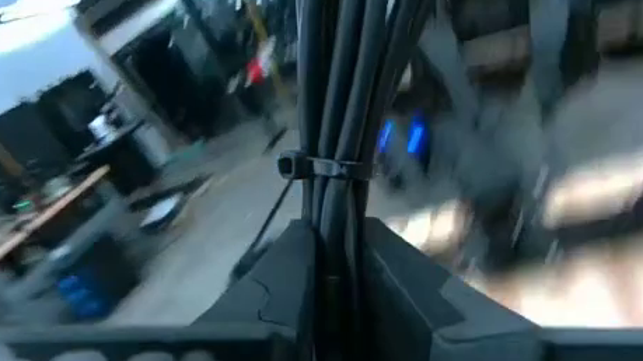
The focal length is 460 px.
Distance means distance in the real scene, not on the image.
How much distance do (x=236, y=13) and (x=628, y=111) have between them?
3.56 metres

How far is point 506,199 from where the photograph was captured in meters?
0.61

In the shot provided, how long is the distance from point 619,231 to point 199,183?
458.5 centimetres

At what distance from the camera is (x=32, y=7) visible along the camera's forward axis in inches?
171.36

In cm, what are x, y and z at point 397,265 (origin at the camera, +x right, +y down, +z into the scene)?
(1.3, 1.5, 8.2)

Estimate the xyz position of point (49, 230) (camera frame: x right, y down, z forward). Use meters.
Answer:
(-1.977, 0.363, 3.201)

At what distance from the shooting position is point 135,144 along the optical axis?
14.979 ft

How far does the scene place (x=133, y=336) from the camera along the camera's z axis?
0.117 feet

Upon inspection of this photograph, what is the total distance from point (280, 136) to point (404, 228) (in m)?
4.25

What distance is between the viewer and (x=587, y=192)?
708 mm

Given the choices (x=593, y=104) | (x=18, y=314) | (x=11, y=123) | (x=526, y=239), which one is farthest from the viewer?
(x=11, y=123)

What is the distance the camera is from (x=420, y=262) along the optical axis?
8.2 cm

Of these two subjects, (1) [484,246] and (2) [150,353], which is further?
(1) [484,246]

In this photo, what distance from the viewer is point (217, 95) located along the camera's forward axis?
4990 mm

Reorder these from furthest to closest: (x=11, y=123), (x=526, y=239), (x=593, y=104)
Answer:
(x=11, y=123), (x=593, y=104), (x=526, y=239)

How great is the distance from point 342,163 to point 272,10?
4734mm

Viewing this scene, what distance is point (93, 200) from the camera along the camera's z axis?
11.837 feet

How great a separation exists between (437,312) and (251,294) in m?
0.03

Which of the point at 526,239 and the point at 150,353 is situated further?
the point at 526,239

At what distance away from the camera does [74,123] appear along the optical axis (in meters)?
3.86

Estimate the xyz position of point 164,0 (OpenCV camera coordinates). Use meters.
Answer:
(-1.668, -1.912, 4.655)

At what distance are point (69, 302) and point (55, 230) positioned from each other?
21.37 inches

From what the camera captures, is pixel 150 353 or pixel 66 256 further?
pixel 66 256
